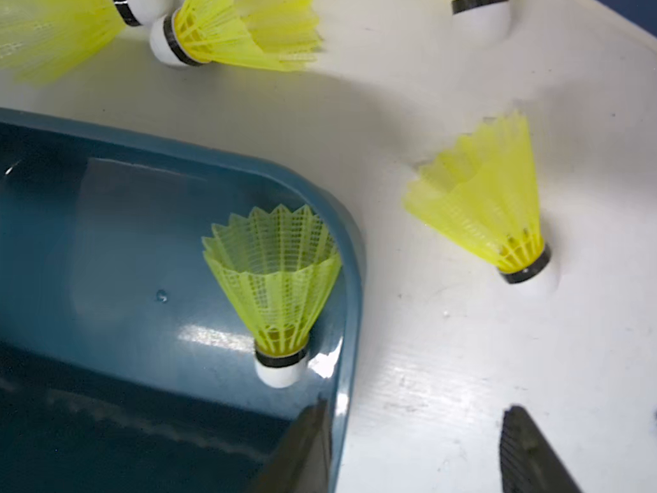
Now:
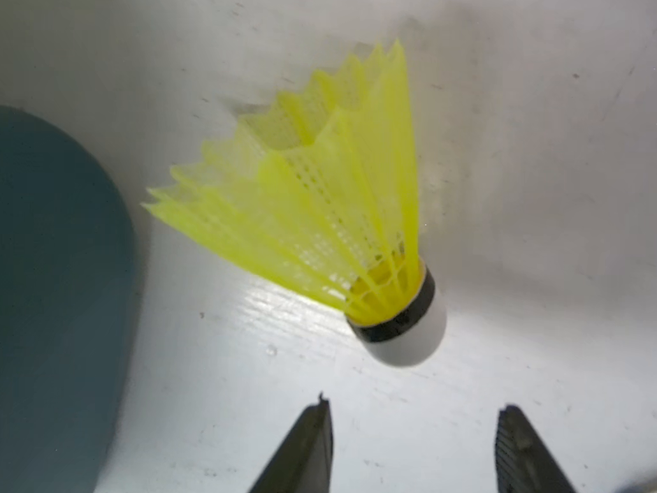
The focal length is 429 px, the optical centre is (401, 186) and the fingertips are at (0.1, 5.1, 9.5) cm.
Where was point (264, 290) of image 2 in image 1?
[440, 273]
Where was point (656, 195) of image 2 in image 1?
out of view
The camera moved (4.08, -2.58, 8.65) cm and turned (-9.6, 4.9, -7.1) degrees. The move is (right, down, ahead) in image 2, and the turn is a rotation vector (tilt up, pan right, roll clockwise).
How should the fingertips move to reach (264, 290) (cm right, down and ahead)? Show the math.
Match in image 1: (440, 273)
Lens distortion: small
Without the rotation = (440, 273) rotated by (9.6, -4.9, 7.1) degrees = (396, 202)
Shift in x = 396 - 264 = 132 px
Pixels from centre = 396 - 401 = -5 px
Depth = (focal length * move right - pixels from centre * move ahead) / shift = (429 * 4.08 - (-5) * 8.65) / 132 = (1750.32 - (-43.25)) / 132 = 1793.57 / 132 = 13.6 cm
Right of the camera ≈ -4.4 cm
Down from the camera ≈ 3.1 cm
Offset = (right, down, depth) - fingertips = (-4.4, 3.1, 13.6) - (0.1, 5.1, 9.5) = (-4.5, -2.0, 4.1) cm
Is that point where the fingertips would close? no
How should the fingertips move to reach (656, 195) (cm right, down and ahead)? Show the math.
Match in image 1: out of view, so can't triangulate
Estimated depth ≈ 12.7 cm
Right of the camera = (x - centre x) * depth / focal length = (656 - 401) * 12.7 / 429 = 7.5 cm
Down from the camera = (y - centre y) * depth / focal length = (195 - 186) * 12.7 / 429 = 0.3 cm
Offset = (right, down, depth) - fingertips = (7.5, 0.3, 12.7) - (0.1, 5.1, 9.5) = (7.4, -4.8, 3.2) cm
Is that point where the fingertips would close? no
